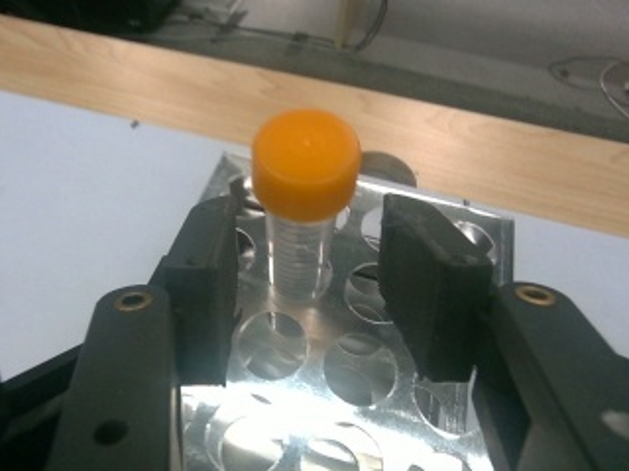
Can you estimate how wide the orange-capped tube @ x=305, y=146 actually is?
1.7 cm
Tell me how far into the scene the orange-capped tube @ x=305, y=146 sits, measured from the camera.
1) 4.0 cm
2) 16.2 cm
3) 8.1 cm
3)
